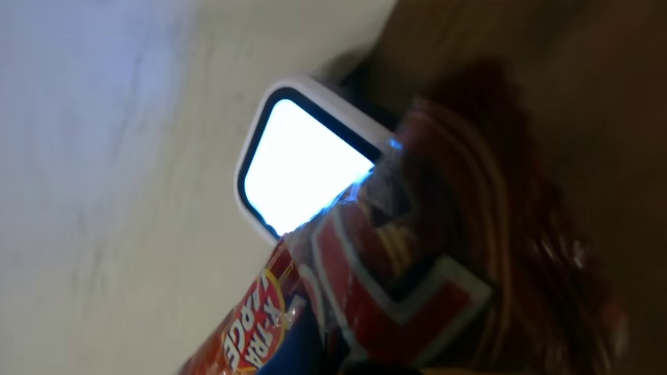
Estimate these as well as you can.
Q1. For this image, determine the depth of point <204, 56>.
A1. 18.8 cm

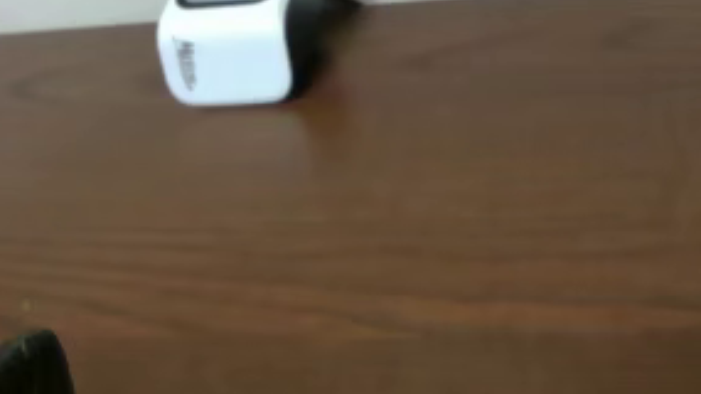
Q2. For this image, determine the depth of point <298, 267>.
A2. 39.5 cm

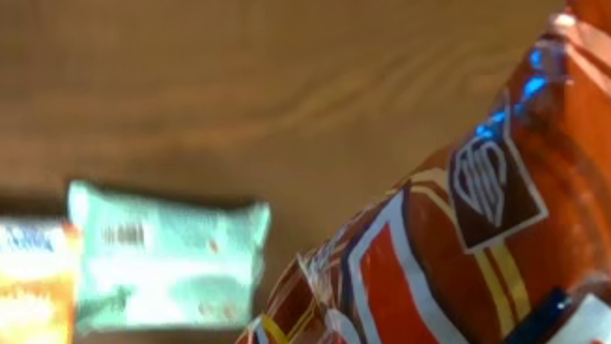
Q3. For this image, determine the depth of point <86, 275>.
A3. 35.3 cm

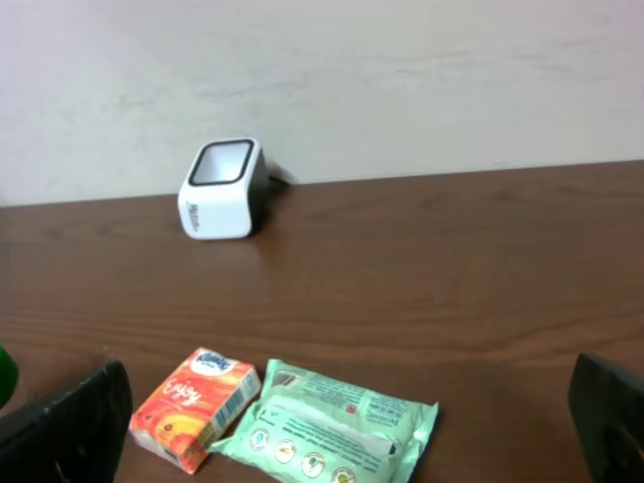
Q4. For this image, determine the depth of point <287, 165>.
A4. 63.6 cm

